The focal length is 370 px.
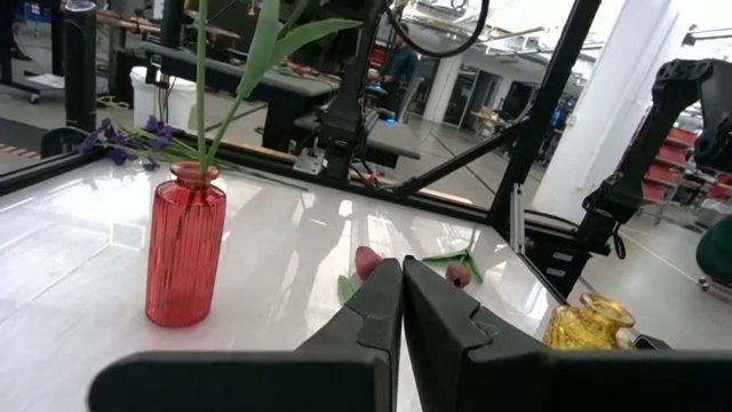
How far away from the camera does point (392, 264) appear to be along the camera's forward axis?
102mm

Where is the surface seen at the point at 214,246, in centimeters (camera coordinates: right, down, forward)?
(-13.3, 3.2, 31.7)

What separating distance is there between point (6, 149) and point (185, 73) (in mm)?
2412

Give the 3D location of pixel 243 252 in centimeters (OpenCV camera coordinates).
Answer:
(-15.6, 5.3, 45.8)

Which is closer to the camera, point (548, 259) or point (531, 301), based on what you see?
point (531, 301)

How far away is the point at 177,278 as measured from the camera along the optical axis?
0.302 m

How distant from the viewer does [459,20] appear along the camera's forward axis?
4.326 metres

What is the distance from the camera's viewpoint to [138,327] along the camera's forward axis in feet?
1.014

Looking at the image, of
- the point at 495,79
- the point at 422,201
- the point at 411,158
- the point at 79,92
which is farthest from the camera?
the point at 495,79

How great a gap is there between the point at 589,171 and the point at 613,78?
81.7 cm

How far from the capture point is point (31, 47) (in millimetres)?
3551

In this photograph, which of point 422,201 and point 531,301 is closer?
point 531,301

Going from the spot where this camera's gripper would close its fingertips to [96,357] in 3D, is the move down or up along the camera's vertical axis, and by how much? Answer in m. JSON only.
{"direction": "down", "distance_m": 0.092}

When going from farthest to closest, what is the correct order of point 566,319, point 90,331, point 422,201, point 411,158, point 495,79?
1. point 495,79
2. point 411,158
3. point 422,201
4. point 566,319
5. point 90,331

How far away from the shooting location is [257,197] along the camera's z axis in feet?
2.042

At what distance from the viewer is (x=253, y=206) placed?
1.930 feet

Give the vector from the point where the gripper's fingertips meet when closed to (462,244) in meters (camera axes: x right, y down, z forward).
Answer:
(0.162, 0.045, 0.574)

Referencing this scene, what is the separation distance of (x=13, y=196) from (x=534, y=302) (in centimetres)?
69.2

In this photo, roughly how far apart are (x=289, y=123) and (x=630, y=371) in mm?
1060

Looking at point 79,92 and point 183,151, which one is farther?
point 79,92

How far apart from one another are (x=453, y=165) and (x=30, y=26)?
15.399 feet

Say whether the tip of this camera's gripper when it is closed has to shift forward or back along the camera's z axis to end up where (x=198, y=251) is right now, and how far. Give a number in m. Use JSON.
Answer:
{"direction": "forward", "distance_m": 0.192}

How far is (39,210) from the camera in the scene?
42.0 cm

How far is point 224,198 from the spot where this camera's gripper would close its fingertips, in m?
0.245

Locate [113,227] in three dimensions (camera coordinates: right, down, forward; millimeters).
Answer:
(-299, 21, 430)

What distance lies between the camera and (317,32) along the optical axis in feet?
0.919

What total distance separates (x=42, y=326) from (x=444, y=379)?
350 mm
